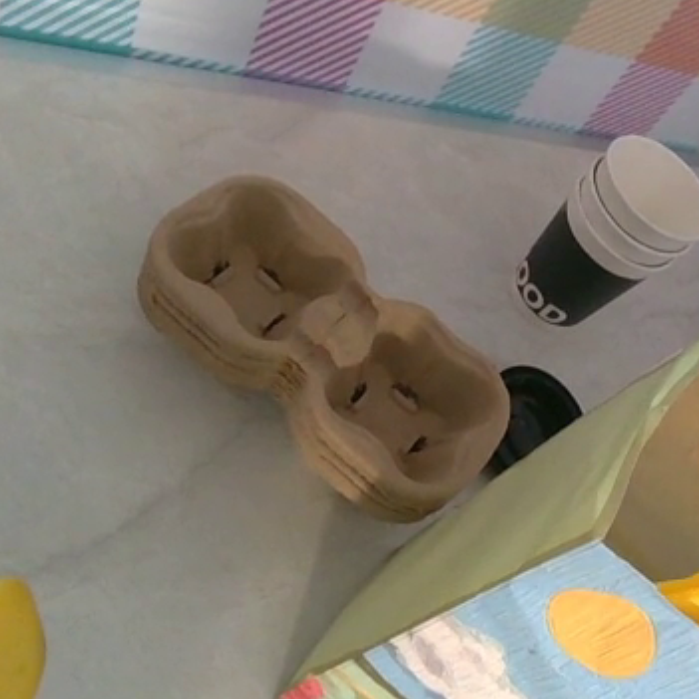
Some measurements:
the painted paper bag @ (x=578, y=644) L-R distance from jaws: 4.1 cm to the right
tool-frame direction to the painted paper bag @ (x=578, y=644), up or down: down
